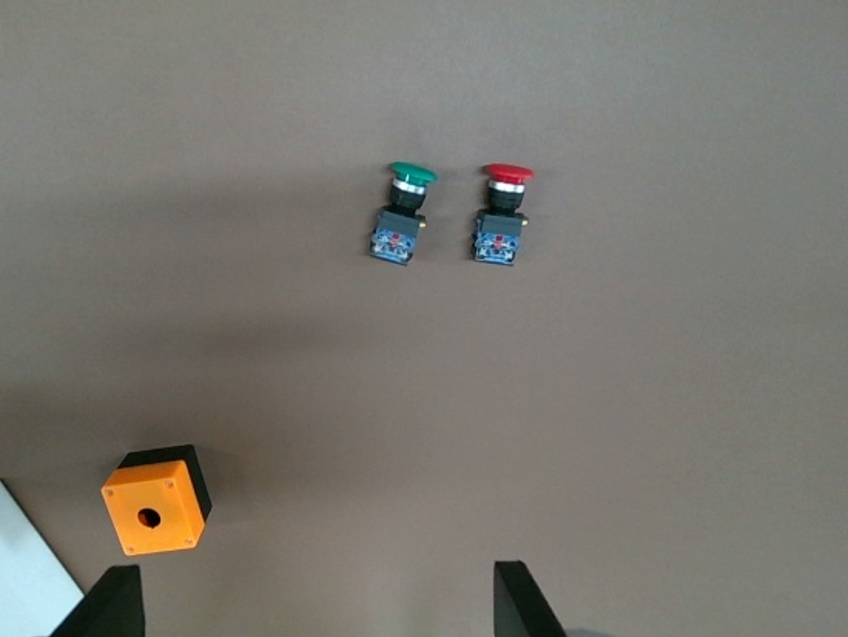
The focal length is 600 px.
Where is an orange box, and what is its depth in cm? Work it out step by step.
Pixel: (158, 500)
Edges: (149, 451), (163, 551)
Size in the image = sqrt((163 - 149)^2 + (551 - 451)^2) = 101 px
True size ≈ 9.6 cm
Distance = focal length * true size / size in the image = 600 * 9.6 / 101 = 57.0 cm
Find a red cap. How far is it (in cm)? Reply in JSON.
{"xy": [511, 175], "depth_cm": 47.3}
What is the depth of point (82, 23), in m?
0.469
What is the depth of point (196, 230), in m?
0.525
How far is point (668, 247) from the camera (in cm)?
51.8
